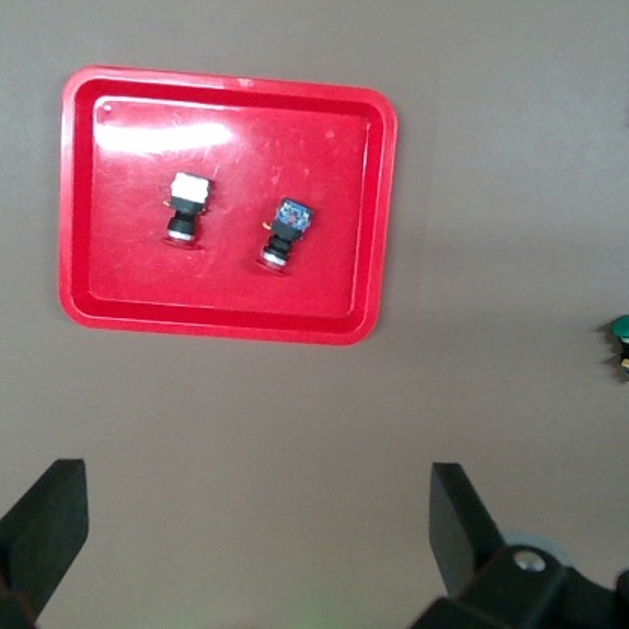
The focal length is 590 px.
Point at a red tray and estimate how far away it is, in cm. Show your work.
Location: (269, 141)
Edges: (60, 194), (387, 217)
Size in the image = sqrt((387 - 60)^2 + (217 - 194)^2) = 328 px
True size: about 33.3 cm
Depth = focal length * true size / size in the image = 590 * 33.3 / 328 = 59.9 cm
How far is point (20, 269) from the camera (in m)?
0.626
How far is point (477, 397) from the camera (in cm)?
67.1
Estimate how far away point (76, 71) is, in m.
0.595
